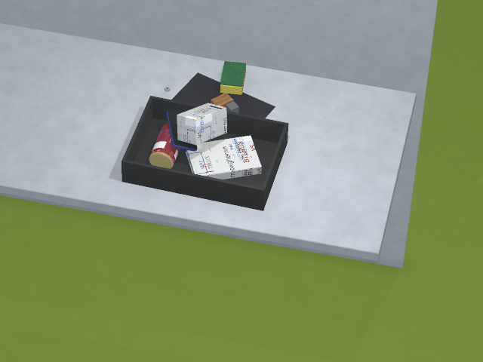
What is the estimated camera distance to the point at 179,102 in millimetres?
4989

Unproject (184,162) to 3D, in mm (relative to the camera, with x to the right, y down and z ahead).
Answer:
(-150, -49, 4931)

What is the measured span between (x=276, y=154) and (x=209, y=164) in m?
0.180

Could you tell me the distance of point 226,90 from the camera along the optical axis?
512.0 centimetres

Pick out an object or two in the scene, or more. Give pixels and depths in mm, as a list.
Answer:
- sponge (232, 78): 5120 mm
- box (201, 124): 4835 mm

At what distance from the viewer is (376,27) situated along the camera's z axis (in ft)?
17.376

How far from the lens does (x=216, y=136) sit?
489.0 cm

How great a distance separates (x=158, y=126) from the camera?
5026mm

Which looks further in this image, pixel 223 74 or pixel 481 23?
pixel 481 23

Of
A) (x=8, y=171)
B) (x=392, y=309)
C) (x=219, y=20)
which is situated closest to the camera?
(x=8, y=171)

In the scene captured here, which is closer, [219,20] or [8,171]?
[8,171]

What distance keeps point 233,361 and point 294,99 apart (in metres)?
0.966

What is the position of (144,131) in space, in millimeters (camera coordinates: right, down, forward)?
(-258, -131, 4983)

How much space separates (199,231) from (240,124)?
1124mm

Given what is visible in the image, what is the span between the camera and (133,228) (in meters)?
6.055

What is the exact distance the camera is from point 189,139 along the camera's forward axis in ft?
15.906

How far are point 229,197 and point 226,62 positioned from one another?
50.9 centimetres

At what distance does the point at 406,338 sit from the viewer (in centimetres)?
576.1
